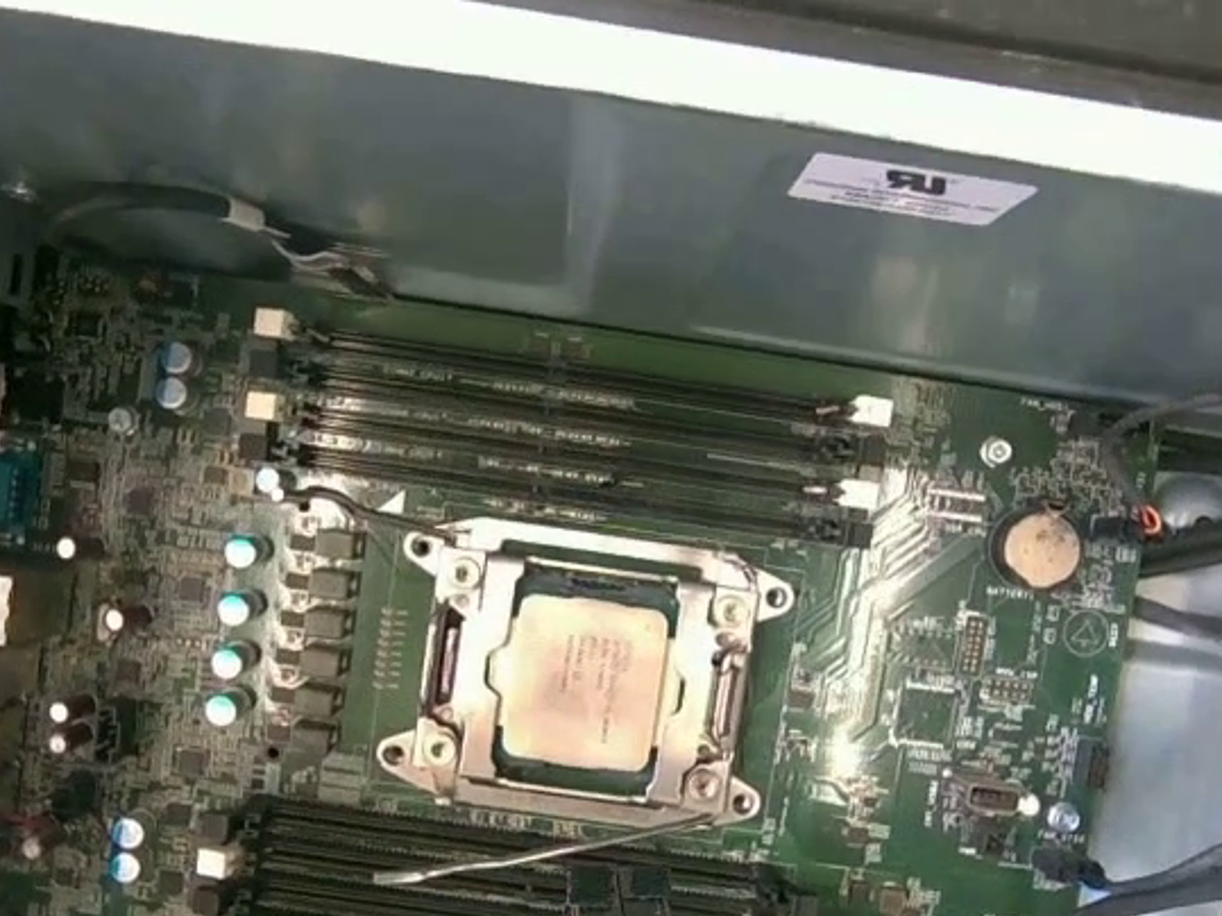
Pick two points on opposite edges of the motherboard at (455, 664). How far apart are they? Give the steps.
True size ≈ 29.0 cm
Opposite edges: (36, 668), (1122, 659)
Size in pixels = √((1122 - 36)² + (668 - 659)²) = 1086 px
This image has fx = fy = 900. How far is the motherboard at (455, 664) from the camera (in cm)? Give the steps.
Depth = focal length × true size / size in pixels = 900 × 29.0 / 1086 = 24.0 cm
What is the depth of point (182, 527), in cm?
23.6
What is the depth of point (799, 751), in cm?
24.0
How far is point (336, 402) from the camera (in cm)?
23.2
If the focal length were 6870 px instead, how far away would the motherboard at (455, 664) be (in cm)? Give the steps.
Depth = focal length × true size / size in pixels = 6870 × 29.0 / 1086 = 183.5 cm
